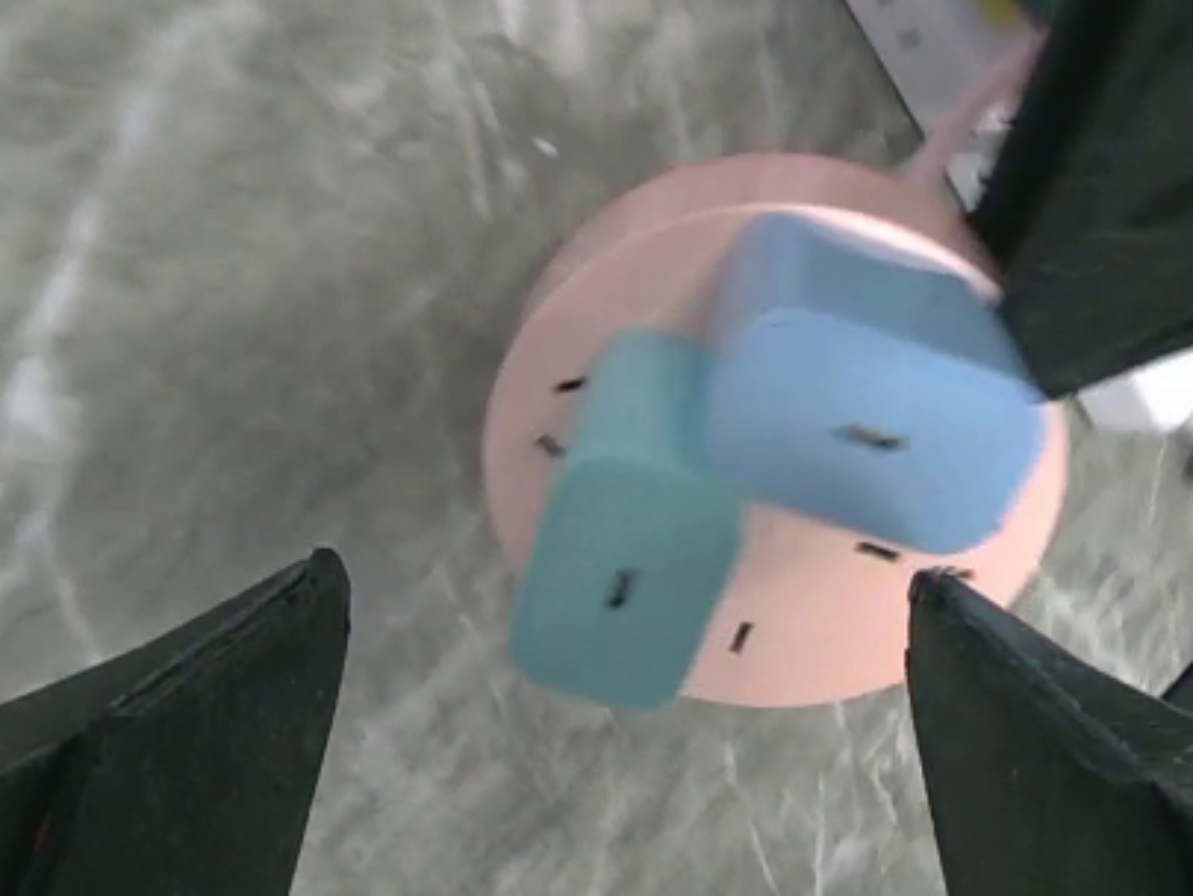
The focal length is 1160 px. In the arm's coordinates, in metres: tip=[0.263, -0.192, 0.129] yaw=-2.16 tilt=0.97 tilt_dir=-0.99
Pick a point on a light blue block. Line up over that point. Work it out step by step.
Light blue block: at (873, 405)
Where the gripper would land: (591, 583)
Offset right in the image ≈ 0.024 m
Offset up in the image ≈ 0.025 m
Image right, in the arm's axes = (cos(yaw), sin(yaw)) = (cos(-2.16), sin(-2.16)) = (-0.556, -0.831)
Image up, in the arm's axes = (-sin(yaw), cos(yaw)) = (0.831, -0.556)
Move = offset right × image right + offset up × image up = 0.024 × (-0.556, -0.831) + 0.025 × (0.831, -0.556) = (0.007, -0.034) m
Goal = tip + move = (0.263, -0.192) + (0.007, -0.034) = (0.270, -0.226) m
Distance to move = √(0.007² + (-0.034)²) = 0.035 m
Lined up before moving (within 0.02 m)? 0.035 ≥ 0.02, so no
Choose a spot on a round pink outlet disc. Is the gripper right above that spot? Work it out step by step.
Round pink outlet disc: at (808, 626)
Where the gripper would land: (591, 583)
Offset right in the image ≈ 0.048 m
Offset up in the image ≈ -0.011 m
Image right, in the arm's axes = (cos(yaw), sin(yaw)) = (cos(-2.16), sin(-2.16)) = (-0.556, -0.831)
Image up, in the arm's axes = (-sin(yaw), cos(yaw)) = (0.831, -0.556)
Move = offset right × image right + offset up × image up = 0.048 × (-0.556, -0.831) + (-0.011) × (0.831, -0.556) = (-0.036, -0.034) m
Goal = tip + move = (0.263, -0.192) + (-0.036, -0.034) = (0.227, -0.226) m
Distance to move = √((-0.036)² + (-0.034)²) = 0.050 m
Lined up (within 0.02 m)? 0.050 ≥ 0.02, so no
